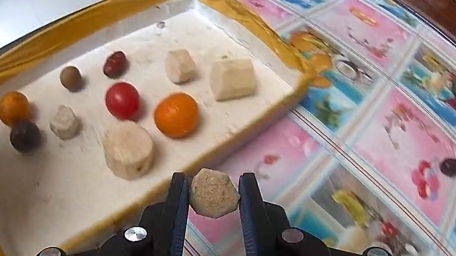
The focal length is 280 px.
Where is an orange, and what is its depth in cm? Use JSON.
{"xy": [175, 115], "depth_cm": 20.7}
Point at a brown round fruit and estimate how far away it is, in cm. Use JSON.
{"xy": [116, 65], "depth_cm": 25.5}
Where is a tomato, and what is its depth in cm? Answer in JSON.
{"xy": [121, 98], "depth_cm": 21.8}
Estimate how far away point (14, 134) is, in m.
0.19
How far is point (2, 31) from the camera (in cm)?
151.9
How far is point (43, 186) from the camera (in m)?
0.19
